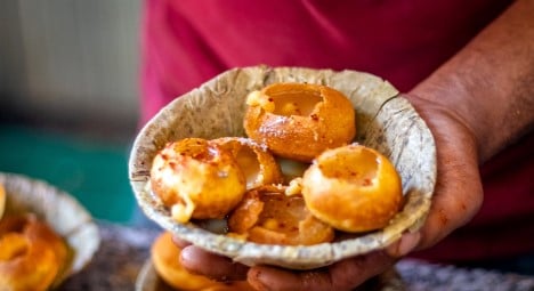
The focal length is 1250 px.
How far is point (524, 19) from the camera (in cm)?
64.3
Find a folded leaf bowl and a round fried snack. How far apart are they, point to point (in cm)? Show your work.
Folded leaf bowl: at (227, 119), depth ≈ 59.0 cm
Round fried snack: at (299, 119), depth ≈ 54.5 cm
Difference across the image ≈ 3.3 cm
Depth difference = 59.0 − 54.5 = 4.5 cm
Straight-line distance = √(difference across the image² + depth difference²) = √(3.3² + 4.5²) = 5.6 cm
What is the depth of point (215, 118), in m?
0.585
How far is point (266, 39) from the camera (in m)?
0.685
